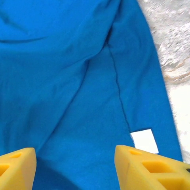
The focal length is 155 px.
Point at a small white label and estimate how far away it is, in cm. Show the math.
Location: (145, 140)
Opposite edges: (134, 146), (154, 139)
Apparent size = √((154 − 134)² + (146 − 139)²) = 21 px
Actual size ≈ 2.7 cm
Distance = focal length × actual size / apparent size = 155 × 2.7 / 21 = 19.9 cm
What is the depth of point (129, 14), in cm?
21.6
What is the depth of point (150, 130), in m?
0.203
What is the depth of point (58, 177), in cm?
25.2
